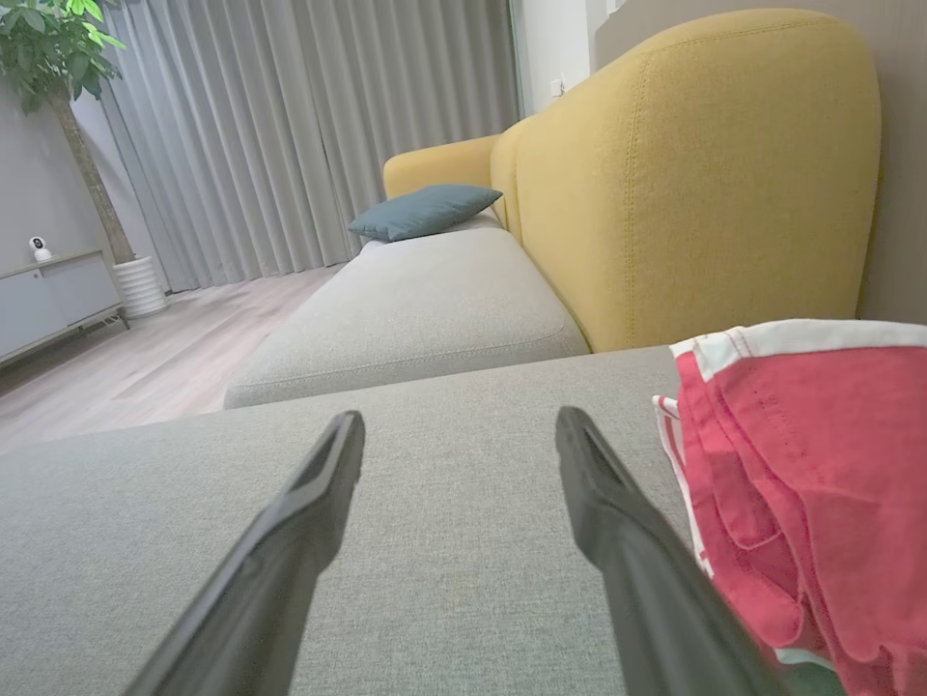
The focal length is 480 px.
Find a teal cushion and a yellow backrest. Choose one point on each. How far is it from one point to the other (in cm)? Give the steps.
Teal cushion: at (420, 214), depth ≈ 170.1 cm
Yellow backrest: at (690, 187), depth ≈ 51.4 cm
Gap across the image ≈ 54.9 cm
Depth gap = 170.1 - 51.4 = 118.7 cm
Distance = √(gap across the image² + depth gap²) = √(54.9² + 118.7²) = 130.8 cm
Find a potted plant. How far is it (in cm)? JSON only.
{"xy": [34, 42], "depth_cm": 252.8}
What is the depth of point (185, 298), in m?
3.680
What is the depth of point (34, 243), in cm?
264.4
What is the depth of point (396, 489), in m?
0.310
